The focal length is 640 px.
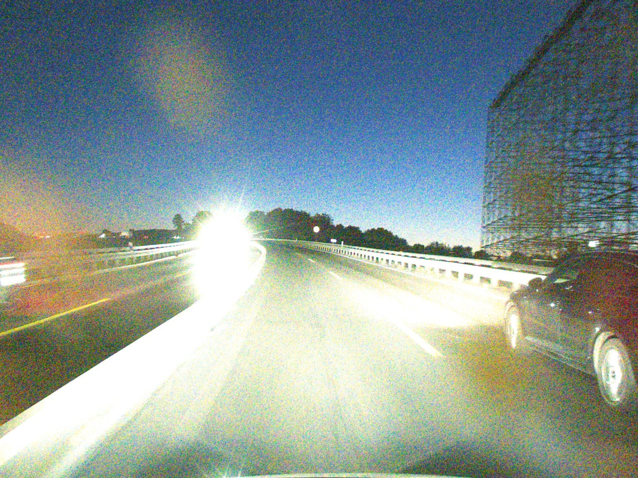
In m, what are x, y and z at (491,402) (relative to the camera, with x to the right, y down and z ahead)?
(1.68, 1.53, 6.29)

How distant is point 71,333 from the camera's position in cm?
1016

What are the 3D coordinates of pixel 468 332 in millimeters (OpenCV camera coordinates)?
(2504, 1490, 10776)

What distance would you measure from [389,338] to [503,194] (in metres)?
49.3

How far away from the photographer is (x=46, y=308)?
13.8 meters

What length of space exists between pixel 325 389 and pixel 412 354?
2.33 m

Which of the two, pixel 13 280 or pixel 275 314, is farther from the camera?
pixel 275 314

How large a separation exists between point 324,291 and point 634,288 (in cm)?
1292

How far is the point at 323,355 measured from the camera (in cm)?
852

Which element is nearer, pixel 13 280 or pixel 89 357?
pixel 89 357

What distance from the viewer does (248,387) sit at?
21.8ft

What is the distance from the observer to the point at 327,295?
17489 mm

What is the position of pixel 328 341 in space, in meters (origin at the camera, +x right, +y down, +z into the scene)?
(0.14, 1.46, 9.67)

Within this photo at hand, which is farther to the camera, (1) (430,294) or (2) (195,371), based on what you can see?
(1) (430,294)

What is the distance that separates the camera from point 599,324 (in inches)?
247

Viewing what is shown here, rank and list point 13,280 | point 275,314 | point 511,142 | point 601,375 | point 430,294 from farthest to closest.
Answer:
point 511,142, point 430,294, point 275,314, point 13,280, point 601,375

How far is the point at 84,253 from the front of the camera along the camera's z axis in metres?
26.7

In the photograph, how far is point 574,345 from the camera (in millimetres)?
6795

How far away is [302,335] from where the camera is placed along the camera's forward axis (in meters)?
10.1

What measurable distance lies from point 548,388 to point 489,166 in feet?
197

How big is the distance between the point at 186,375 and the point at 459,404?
3.04m

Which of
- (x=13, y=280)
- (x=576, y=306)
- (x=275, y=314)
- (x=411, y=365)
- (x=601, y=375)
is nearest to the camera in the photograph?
(x=601, y=375)

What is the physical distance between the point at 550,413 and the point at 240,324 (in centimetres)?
665
